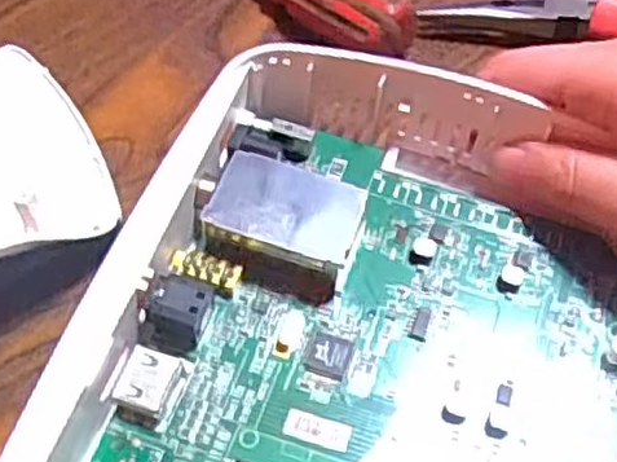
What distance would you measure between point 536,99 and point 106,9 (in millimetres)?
196

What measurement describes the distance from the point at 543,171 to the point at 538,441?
2.77 inches

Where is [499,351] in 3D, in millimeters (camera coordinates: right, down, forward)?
(48, 30, 214)

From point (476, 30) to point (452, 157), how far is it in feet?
0.301

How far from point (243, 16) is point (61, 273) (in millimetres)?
136

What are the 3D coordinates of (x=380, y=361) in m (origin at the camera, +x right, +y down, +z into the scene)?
(0.018, 0.032, 0.212)

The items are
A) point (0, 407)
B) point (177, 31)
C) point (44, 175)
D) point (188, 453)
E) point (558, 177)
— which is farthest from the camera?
point (177, 31)

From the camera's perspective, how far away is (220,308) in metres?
0.219

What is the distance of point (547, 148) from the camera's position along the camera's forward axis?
226 mm

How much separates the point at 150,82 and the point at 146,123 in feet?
0.072

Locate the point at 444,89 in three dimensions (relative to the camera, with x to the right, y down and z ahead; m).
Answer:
(0.037, -0.038, 0.233)

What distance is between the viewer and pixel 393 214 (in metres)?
0.236

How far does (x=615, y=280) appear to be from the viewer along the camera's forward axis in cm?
22.6

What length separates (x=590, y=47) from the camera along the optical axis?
0.219 m

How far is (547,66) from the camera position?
225 millimetres

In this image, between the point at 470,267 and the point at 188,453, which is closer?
the point at 188,453

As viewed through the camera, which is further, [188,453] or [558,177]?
[558,177]

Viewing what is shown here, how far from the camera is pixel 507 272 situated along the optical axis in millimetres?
225

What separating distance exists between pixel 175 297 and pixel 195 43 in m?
0.156

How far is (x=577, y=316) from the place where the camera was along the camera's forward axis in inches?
8.62

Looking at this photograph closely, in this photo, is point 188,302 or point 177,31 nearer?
point 188,302

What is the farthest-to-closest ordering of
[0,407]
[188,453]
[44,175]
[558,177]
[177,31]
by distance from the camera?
[177,31] → [44,175] → [0,407] → [558,177] → [188,453]

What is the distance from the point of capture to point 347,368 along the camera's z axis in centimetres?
21.1
